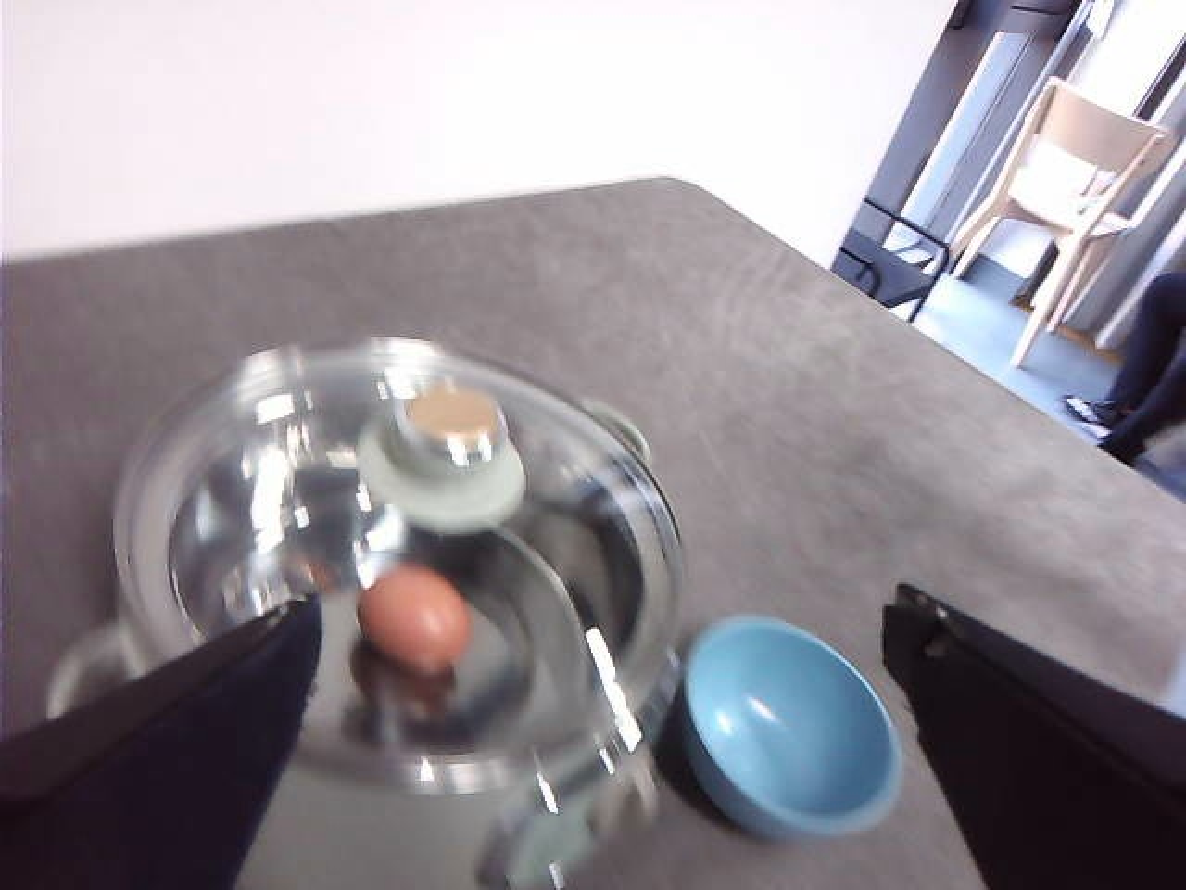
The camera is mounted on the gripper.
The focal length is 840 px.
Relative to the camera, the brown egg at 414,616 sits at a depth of 41.3 cm.
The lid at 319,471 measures 24.2 cm across.
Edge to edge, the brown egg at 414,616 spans 5.7 cm.
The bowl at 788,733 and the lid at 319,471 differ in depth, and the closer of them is the lid.
